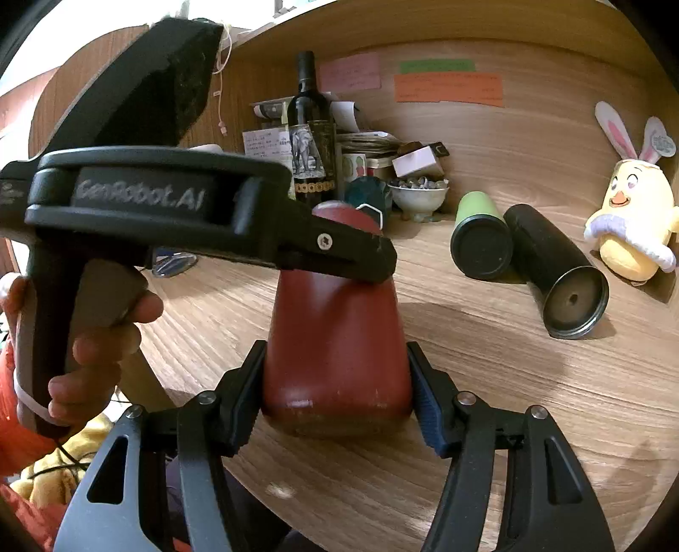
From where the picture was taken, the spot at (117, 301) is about 7.5 cm away.
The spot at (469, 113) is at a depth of 35.1 cm.
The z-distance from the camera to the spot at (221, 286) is 26.0 cm.
